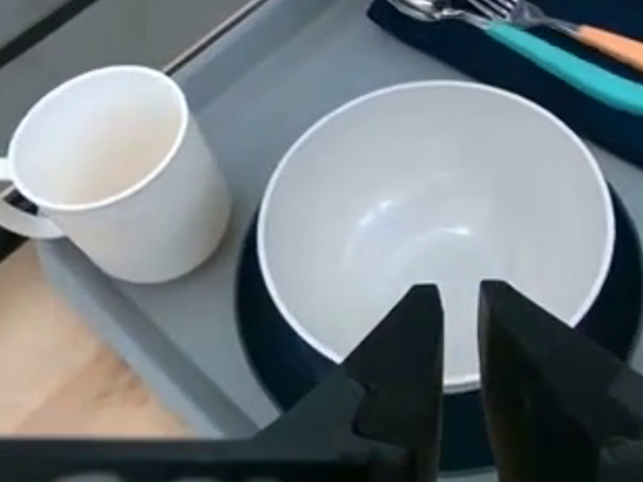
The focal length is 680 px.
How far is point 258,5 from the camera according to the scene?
1.557ft

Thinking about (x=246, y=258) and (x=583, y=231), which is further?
(x=246, y=258)

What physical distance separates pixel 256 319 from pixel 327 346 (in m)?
0.061

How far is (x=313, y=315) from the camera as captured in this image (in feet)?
0.998

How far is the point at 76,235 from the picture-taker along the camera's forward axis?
1.098 feet

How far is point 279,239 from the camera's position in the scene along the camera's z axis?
30.5 centimetres

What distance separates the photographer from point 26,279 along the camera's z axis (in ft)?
1.354

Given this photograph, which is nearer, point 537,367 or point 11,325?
point 537,367

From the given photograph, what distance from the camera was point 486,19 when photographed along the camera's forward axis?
1.413 feet

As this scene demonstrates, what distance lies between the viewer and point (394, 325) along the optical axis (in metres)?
0.087

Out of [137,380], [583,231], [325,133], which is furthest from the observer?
[137,380]

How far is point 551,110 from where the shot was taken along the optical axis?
390 millimetres

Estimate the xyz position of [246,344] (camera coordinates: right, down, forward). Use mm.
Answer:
(-34, 47, 324)

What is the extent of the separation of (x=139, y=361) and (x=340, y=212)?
0.121m

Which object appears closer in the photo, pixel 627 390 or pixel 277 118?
pixel 627 390

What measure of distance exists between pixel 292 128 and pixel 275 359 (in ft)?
0.531

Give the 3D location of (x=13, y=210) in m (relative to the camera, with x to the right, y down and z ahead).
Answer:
(-0.161, -0.017, 0.378)

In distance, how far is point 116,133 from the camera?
349 millimetres

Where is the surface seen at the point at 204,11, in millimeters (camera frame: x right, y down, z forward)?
(-308, -612, 1816)

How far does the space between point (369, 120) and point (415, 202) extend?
4.9 centimetres

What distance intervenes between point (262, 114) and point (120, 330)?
0.162 meters

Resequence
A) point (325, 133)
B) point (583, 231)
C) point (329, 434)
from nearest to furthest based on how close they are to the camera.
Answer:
point (329, 434), point (583, 231), point (325, 133)

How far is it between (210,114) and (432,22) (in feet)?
0.519
